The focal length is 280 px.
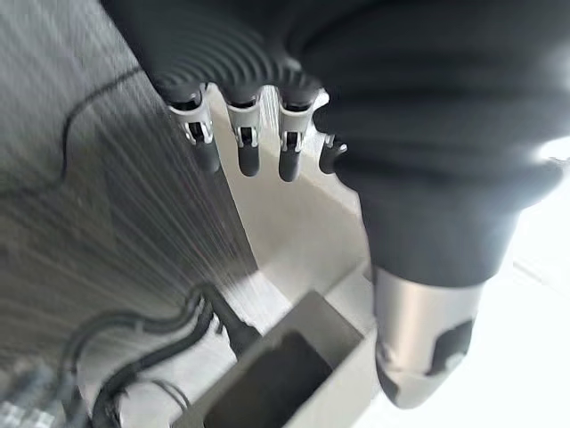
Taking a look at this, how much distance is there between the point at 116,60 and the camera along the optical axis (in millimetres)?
603

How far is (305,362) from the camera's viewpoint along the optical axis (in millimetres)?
449

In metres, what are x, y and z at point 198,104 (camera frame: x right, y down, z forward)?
(-0.040, -0.054, 0.122)

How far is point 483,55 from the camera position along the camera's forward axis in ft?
0.14

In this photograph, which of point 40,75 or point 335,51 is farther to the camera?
point 40,75

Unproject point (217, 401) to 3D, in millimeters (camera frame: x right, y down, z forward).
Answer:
(-119, 289, 465)

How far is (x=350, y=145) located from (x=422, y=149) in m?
0.02

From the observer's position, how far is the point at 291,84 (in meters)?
0.09

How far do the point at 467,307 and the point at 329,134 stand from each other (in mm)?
50

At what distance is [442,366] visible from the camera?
0.203ft

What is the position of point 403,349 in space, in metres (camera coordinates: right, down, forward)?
(0.030, 0.032, 0.073)

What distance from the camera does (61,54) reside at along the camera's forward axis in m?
0.54

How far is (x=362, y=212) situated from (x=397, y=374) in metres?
0.04

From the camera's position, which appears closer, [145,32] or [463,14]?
[463,14]

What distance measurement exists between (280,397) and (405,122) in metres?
0.47

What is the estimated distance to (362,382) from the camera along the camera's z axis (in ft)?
1.29

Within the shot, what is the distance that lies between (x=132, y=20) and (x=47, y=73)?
0.69 metres

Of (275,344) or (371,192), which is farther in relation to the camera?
(275,344)

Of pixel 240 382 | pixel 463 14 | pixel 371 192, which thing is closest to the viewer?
pixel 463 14

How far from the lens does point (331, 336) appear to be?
464mm

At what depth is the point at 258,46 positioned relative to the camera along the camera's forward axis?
6.5 centimetres

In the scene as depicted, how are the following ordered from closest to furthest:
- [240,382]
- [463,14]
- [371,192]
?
[463,14], [371,192], [240,382]

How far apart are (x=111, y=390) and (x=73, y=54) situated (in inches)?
27.81
